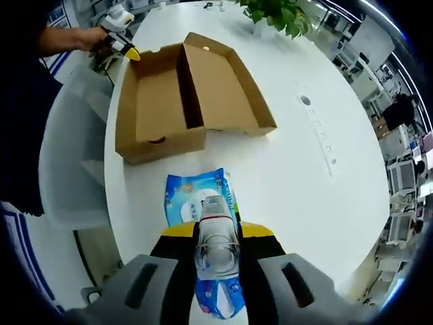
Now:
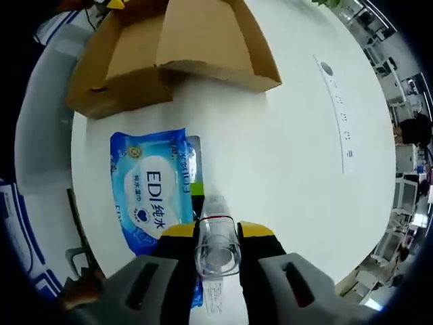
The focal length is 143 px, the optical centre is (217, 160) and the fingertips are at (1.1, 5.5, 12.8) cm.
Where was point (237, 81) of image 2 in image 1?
[248, 132]
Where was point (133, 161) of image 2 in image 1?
[188, 195]
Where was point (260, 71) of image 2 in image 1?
[262, 123]
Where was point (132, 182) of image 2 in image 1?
[188, 210]
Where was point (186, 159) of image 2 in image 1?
[228, 188]
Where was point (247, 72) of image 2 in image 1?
[254, 126]
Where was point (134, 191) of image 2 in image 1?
[191, 216]
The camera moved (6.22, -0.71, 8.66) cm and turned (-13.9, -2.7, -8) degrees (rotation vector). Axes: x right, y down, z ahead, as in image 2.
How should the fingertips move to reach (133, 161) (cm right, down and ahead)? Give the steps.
In image 1: (188, 195)
Lens distortion: too large to triangulate
Depth: about 15.5 cm
Right of the camera: about -10.3 cm
Down from the camera: about 0.2 cm
Offset = (right, down, depth) - fingertips = (-10.3, 0.2, 15.5) - (1.1, 5.5, 12.8) = (-11.4, -5.3, 2.7) cm
Between the fingers? no
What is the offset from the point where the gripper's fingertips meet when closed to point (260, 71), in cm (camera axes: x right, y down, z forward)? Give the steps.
In image 1: (262, 123)
Lens distortion: too large to triangulate
Depth: about 18.4 cm
Right of the camera: about 6.8 cm
Down from the camera: about -13.8 cm
Offset = (right, down, depth) - fingertips = (6.8, -13.8, 18.4) - (1.1, 5.5, 12.8) = (5.7, -19.3, 5.6) cm
Between the fingers? no
